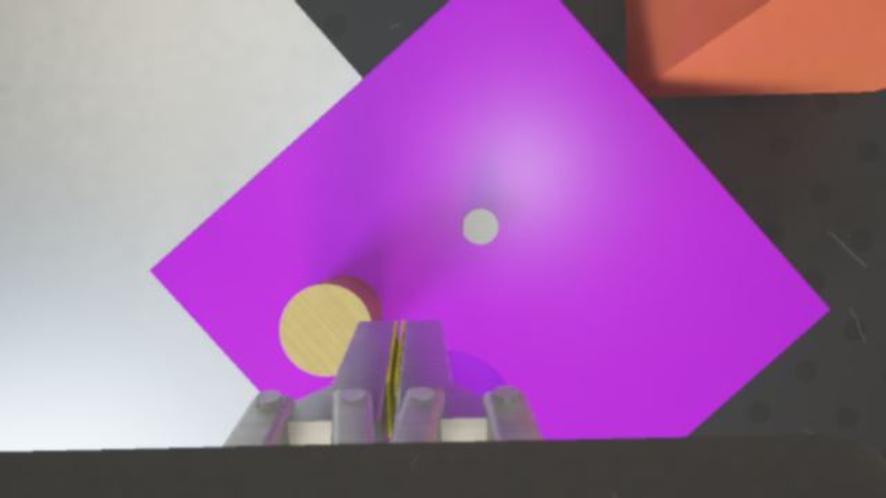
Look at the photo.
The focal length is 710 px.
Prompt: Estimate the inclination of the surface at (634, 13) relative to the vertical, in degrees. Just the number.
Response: 0

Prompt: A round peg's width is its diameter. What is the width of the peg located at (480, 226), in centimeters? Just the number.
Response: 1.2

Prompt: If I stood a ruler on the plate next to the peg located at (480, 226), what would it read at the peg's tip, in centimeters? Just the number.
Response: 1.0

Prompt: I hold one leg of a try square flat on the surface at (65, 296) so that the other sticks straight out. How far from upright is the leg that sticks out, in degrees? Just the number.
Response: 0

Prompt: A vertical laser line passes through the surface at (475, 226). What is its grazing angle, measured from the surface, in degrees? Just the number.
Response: 90

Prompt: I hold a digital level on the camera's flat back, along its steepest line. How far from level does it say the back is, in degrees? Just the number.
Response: 2

